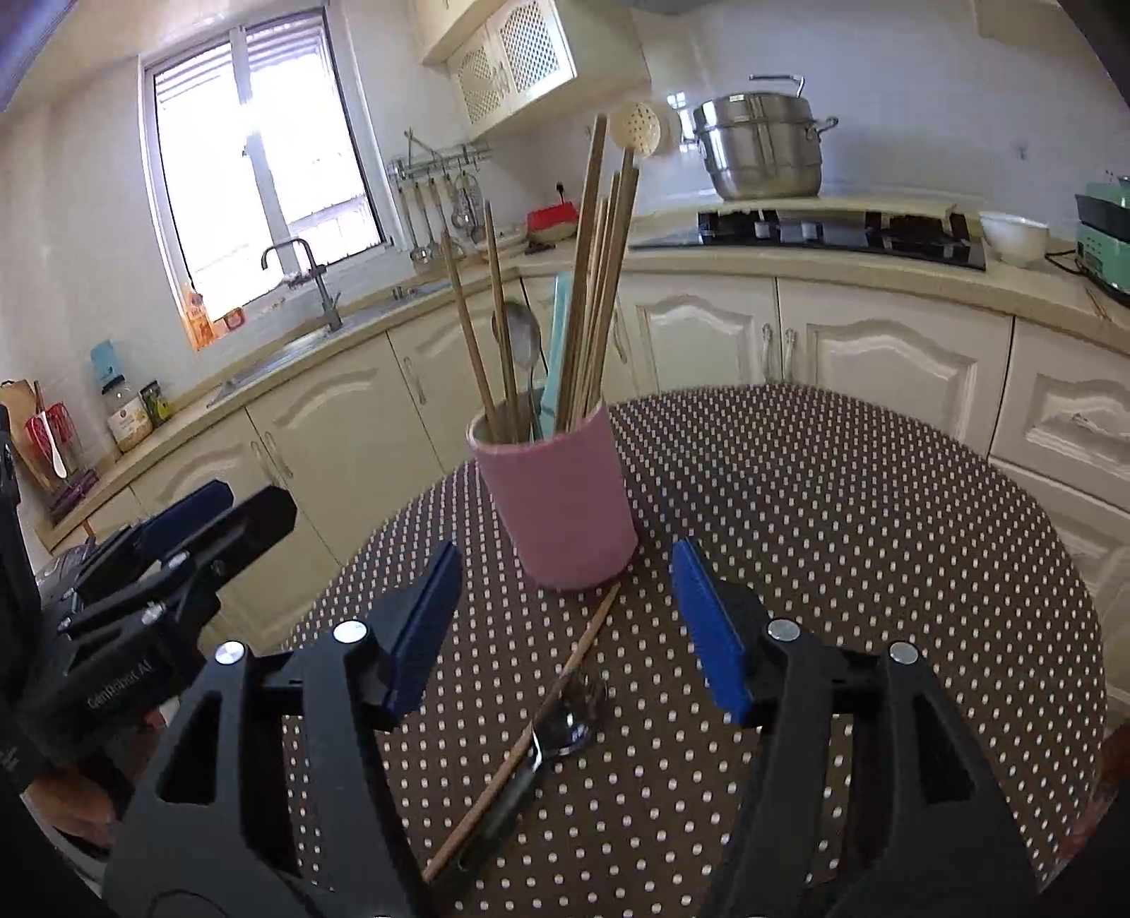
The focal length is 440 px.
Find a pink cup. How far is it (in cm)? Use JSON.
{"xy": [558, 498], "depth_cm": 21.5}
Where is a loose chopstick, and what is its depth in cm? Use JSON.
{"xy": [527, 742], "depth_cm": 16.9}
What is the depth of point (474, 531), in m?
0.315
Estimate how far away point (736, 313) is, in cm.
68.1
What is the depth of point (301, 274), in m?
1.180
